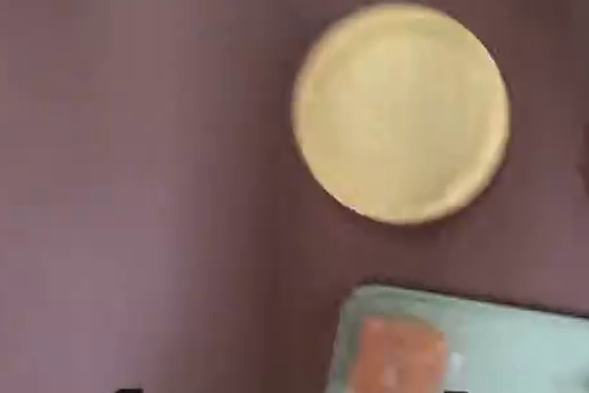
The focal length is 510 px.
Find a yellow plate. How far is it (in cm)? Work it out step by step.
Location: (401, 122)
Edges: (400, 4), (400, 222)
Apparent size = 222 - 4 = 218 px
Real size ≈ 18.9 cm
Distance from the camera = focal length · real size / apparent size = 510 · 18.9 / 218 = 44.2 cm
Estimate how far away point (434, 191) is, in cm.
46.0
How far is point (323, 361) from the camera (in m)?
0.477
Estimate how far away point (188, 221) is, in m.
0.464
